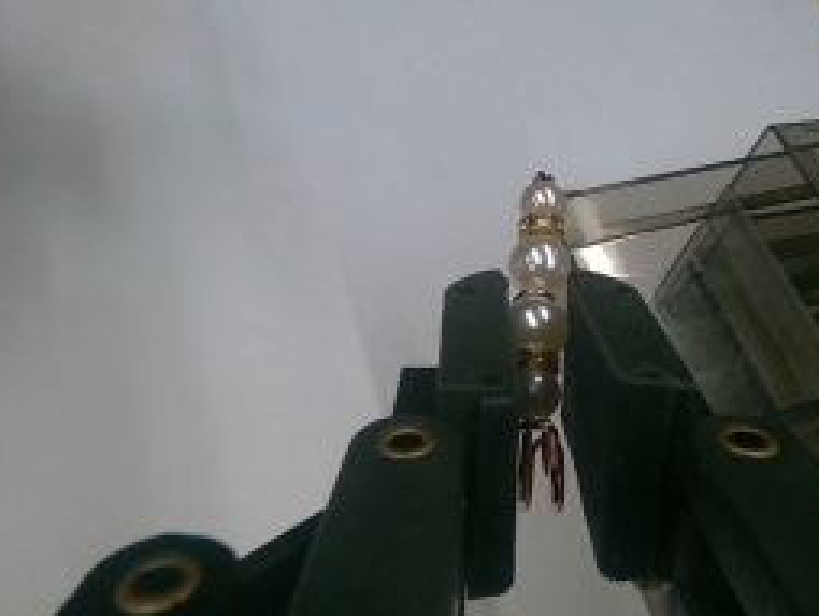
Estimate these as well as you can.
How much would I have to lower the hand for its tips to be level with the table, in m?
The drop is 0.145m.
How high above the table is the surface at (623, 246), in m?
It's 0.067m up.
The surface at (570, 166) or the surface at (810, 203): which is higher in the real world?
The surface at (810, 203) is higher.
